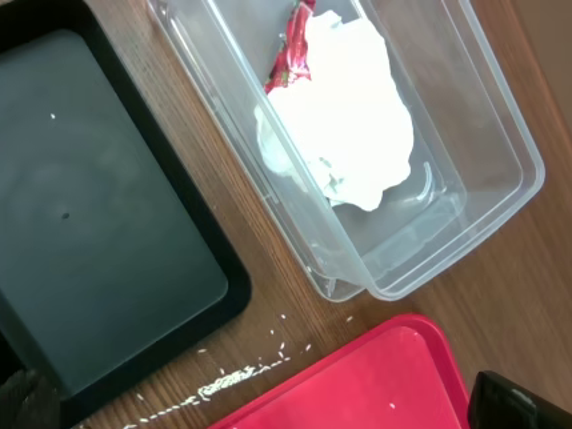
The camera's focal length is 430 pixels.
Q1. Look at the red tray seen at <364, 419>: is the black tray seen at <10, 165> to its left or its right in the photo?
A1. Left

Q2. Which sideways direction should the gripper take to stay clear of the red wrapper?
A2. Left

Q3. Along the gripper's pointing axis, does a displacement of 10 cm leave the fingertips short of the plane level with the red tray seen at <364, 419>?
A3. Yes

